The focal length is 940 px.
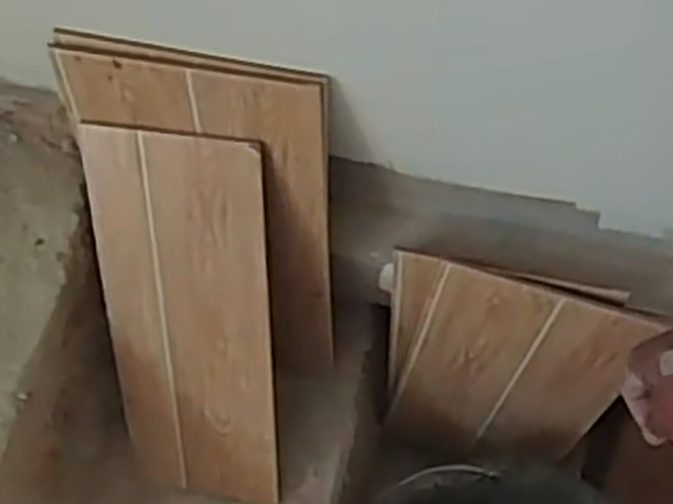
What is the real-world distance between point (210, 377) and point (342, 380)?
19.3cm

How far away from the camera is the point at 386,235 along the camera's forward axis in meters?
0.866

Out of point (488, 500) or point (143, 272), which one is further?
point (488, 500)

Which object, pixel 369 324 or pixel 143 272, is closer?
pixel 143 272

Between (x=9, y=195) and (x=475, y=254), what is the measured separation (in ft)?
1.404

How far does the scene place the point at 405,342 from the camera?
95.4cm

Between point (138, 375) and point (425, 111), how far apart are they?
0.379m

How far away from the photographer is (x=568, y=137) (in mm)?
718

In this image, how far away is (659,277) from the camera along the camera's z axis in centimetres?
83.1

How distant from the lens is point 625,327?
794 mm

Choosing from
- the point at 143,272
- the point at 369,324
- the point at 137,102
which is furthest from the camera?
the point at 369,324

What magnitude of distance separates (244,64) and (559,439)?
1.903ft

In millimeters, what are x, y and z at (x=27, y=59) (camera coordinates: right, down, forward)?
(-251, -157, 785)

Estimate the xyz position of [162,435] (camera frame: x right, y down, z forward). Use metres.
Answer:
(-0.165, 0.177, 0.907)

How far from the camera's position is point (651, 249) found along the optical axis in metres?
0.821

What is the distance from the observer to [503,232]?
0.840m

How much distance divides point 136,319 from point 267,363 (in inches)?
4.94

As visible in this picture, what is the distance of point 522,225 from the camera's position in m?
0.833

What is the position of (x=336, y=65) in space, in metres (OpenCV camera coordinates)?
(0.001, -0.131, 0.668)

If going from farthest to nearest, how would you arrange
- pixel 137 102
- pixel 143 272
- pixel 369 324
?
1. pixel 369 324
2. pixel 143 272
3. pixel 137 102

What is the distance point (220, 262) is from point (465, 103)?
0.246m

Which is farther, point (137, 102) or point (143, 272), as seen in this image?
point (143, 272)

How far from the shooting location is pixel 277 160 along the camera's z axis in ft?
2.437
